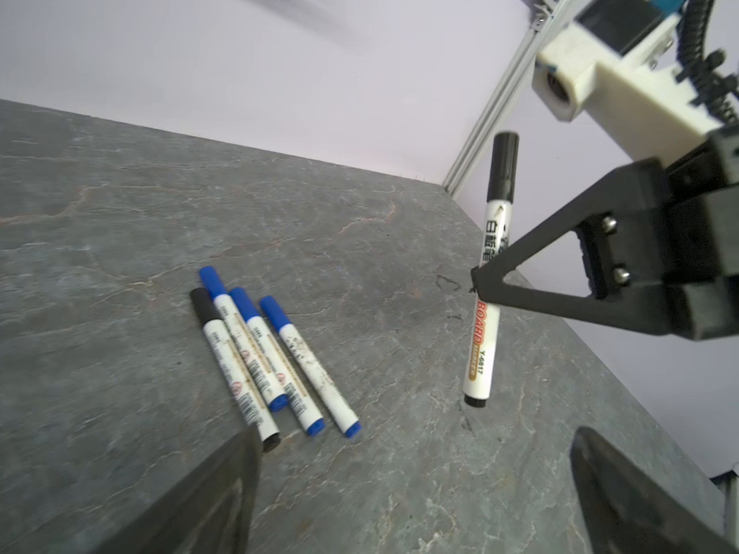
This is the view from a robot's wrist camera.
Compared with the fingertips, the blue pen cap located at (240, 297) sits off to the side by 14.3 centimetres to the left.
The gripper's remaining advance to be level with the black cap located at (501, 181) is 10.1 centimetres.
For the fingertips to be even with the blue pen cap located at (240, 297), the arm must advance 17.5 centimetres.
